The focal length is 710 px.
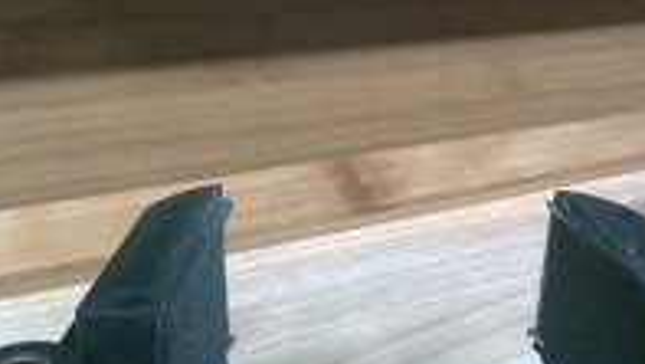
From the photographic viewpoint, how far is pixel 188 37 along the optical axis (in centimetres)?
25.3

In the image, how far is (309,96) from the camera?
24.3 cm

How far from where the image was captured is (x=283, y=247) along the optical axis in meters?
0.200

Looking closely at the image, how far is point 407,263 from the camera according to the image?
0.206 meters

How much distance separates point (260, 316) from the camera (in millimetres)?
183

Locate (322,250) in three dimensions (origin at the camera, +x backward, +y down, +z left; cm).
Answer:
(-20.2, 2.0, 0.0)

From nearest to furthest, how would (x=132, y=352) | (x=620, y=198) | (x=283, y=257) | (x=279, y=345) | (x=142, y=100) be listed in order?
(x=132, y=352) → (x=279, y=345) → (x=283, y=257) → (x=142, y=100) → (x=620, y=198)

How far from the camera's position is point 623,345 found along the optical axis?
0.083m

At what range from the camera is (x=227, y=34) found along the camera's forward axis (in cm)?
25.9

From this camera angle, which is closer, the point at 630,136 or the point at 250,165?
the point at 250,165

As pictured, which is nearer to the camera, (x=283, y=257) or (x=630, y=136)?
(x=283, y=257)

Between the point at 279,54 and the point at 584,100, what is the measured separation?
0.390ft

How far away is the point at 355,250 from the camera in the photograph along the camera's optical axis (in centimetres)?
20.5

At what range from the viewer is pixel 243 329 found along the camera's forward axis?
0.587 feet

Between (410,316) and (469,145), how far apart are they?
0.068 metres

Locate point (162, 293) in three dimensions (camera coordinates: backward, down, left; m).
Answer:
(-0.075, 0.012, 0.017)

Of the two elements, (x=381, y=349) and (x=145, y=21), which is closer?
(x=381, y=349)

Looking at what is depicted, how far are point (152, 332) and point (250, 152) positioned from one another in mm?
149

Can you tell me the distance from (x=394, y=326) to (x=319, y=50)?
0.116 m

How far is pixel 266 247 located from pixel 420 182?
5.2 centimetres

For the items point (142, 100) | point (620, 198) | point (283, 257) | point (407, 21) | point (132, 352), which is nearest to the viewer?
point (132, 352)

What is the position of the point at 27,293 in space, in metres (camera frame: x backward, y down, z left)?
(-0.173, 0.028, 0.073)
